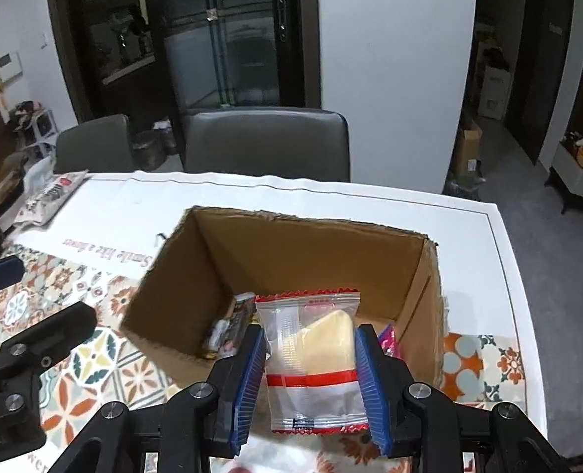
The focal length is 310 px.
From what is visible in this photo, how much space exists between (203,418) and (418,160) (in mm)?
1403

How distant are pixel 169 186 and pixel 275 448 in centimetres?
54.6

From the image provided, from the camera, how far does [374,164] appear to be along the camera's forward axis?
135.7 centimetres

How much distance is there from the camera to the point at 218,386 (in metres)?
0.076

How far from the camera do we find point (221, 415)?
0.217 feet

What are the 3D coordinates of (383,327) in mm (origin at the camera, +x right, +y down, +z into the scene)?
(106, 106, 335)

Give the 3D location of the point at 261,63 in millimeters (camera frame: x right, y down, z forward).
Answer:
(-145, -795, 1245)

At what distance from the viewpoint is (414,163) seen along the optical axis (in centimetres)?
129.3

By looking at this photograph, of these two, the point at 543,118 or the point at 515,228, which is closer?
the point at 515,228

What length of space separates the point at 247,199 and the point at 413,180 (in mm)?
1049

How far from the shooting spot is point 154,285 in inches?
9.64

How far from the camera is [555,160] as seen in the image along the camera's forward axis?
1.568 m

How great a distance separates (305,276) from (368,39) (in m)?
1.066

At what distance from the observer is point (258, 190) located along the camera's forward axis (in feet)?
1.891

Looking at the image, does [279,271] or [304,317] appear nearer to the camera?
[304,317]

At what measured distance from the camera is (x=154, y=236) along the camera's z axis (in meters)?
0.508

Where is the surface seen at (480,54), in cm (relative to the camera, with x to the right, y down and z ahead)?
(201.5, -203.9, 244.7)

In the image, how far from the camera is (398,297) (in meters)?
0.308

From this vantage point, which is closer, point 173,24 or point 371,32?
point 371,32

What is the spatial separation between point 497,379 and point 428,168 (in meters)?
1.189

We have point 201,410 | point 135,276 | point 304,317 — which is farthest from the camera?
point 135,276

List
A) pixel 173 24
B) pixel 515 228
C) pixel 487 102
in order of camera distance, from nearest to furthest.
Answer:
pixel 173 24, pixel 515 228, pixel 487 102

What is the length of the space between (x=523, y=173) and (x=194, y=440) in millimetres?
2631
